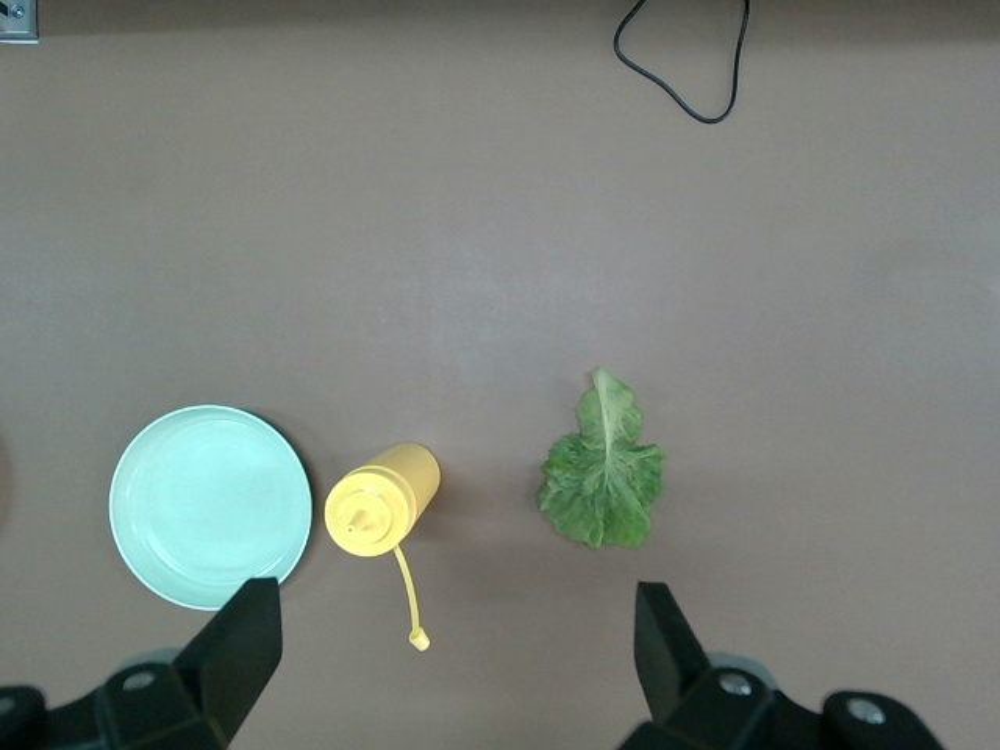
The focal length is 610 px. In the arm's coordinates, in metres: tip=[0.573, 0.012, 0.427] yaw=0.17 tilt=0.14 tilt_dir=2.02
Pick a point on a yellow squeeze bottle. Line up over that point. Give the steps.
Yellow squeeze bottle: pixel (377, 503)
Spot straight below the gripper: (506, 446)
Offset right in the image ~ -0.087 m
Offset up in the image ~ -0.023 m
Image right, in the arm's axes = (cos(yaw), sin(yaw)) = (cos(0.17), sin(0.17)) = (0.986, 0.169)
Image up, in the arm's axes = (-sin(yaw), cos(yaw)) = (-0.169, 0.986)
Move = offset right * image right + offset up * image up = -0.087 * (0.986, 0.169) + (-0.023) * (-0.169, 0.986) = (-0.082, -0.037) m
New position = tip + move = (0.573, 0.012) + (-0.082, -0.037) = (0.491, -0.025) m
Length of the move = sqrt((-0.082)**2 + (-0.037)**2) = 0.090 m
Lined up already (within 0.02 m)? 0.090 >= 0.02, so no
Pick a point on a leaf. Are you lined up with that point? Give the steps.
Leaf: pixel (599, 492)
Spot straight below the gripper: (506, 446)
Offset right in the image ~ 0.088 m
Offset up in the image ~ -0.043 m
Image right, in the arm's axes = (cos(yaw), sin(yaw)) = (cos(0.17), sin(0.17)) = (0.986, 0.169)
Image up, in the arm's axes = (-sin(yaw), cos(yaw)) = (-0.169, 0.986)
Move = offset right * image right + offset up * image up = 0.088 * (0.986, 0.169) + (-0.043) * (-0.169, 0.986) = (0.094, -0.028) m
New position = tip + move = (0.573, 0.012) + (0.094, -0.028) = (0.667, -0.016) m
Length of the move = sqrt(0.094**2 + (-0.028)**2) = 0.098 m
Lined up (within 0.02 m)? 0.098 >= 0.02, so no
